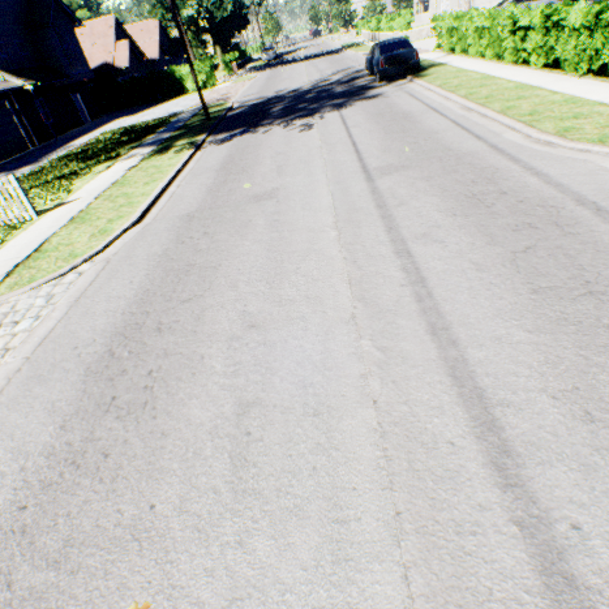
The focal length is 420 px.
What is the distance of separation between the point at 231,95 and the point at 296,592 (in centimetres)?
2916

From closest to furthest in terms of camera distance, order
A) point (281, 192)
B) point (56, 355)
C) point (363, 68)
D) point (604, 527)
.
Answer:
point (604, 527), point (56, 355), point (281, 192), point (363, 68)

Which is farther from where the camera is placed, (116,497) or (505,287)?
(505,287)

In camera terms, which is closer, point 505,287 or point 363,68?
point 505,287

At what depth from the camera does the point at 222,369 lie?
183 inches

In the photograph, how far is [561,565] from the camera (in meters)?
2.58

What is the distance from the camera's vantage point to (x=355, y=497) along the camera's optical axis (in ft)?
10.5

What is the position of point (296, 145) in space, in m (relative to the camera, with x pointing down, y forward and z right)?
(-4.82, 12.13, -0.23)

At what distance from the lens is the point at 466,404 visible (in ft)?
11.8

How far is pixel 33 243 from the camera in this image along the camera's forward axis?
9.53 m

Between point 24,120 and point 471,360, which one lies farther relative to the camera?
point 24,120

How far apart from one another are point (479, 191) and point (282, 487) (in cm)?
571

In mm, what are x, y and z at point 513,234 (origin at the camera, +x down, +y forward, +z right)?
(-972, 5528, 2830)

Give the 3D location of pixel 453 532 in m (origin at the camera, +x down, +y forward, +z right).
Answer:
(1.47, 2.86, 0.97)

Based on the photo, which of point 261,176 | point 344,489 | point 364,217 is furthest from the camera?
point 261,176

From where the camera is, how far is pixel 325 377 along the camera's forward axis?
422 cm

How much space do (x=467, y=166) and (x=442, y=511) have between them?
6.80 meters

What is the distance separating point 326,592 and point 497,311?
3.03 metres

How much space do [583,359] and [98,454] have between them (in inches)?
176

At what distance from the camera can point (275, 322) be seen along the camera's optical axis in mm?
5130

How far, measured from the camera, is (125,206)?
10325 millimetres

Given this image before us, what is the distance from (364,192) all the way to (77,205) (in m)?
8.28

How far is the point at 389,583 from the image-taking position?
2.73m
